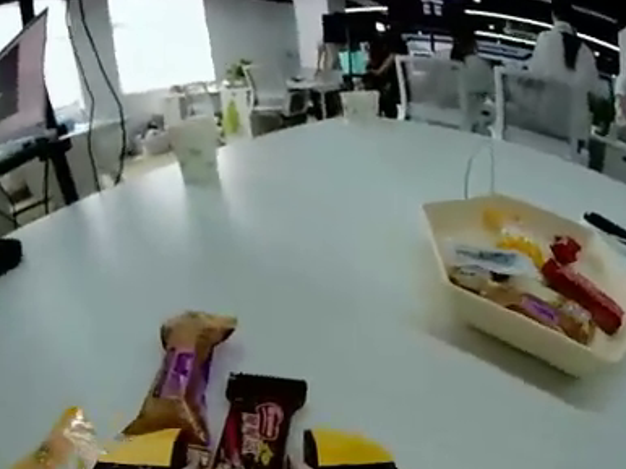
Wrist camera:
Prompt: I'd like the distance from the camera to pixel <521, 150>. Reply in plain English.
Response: 0.715 m, roughly.

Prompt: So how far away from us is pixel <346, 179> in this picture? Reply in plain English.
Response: Pixel <346, 179> sits about 0.443 m away.

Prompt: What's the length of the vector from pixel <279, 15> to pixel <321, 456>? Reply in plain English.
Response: I'd say 6.969 m.

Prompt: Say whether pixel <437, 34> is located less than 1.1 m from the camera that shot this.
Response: Nope

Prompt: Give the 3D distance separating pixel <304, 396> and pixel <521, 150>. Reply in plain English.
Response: It comes to 0.826 m.

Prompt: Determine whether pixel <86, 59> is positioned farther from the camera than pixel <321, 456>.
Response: Yep

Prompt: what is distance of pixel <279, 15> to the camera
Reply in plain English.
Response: 5.586 m or so.

